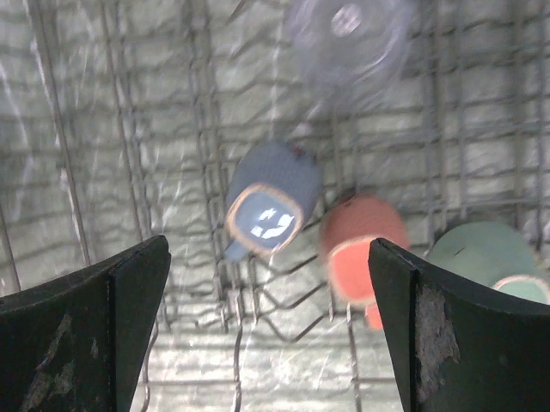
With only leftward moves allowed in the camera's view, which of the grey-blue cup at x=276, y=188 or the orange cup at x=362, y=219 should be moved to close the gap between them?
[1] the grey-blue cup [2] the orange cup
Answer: 2
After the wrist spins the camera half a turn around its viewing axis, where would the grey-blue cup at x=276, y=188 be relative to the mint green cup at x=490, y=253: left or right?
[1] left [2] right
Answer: 2
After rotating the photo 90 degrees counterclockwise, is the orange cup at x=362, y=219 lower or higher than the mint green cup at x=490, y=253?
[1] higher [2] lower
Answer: 2
